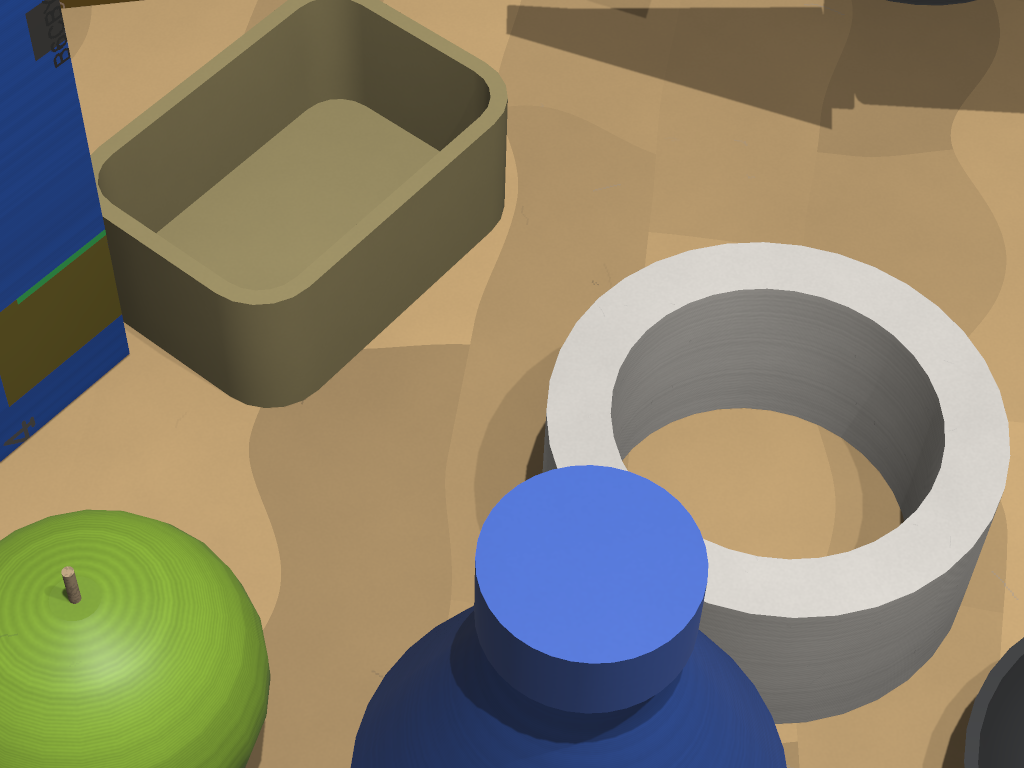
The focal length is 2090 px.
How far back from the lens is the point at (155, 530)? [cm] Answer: 43.9 cm
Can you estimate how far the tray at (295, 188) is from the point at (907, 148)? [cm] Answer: 17.3 cm
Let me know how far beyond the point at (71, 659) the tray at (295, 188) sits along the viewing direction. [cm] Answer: 16.1 cm
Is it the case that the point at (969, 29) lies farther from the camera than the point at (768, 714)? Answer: yes
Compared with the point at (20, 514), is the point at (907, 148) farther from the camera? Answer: yes
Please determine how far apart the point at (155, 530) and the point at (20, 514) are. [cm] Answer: 8.5 cm
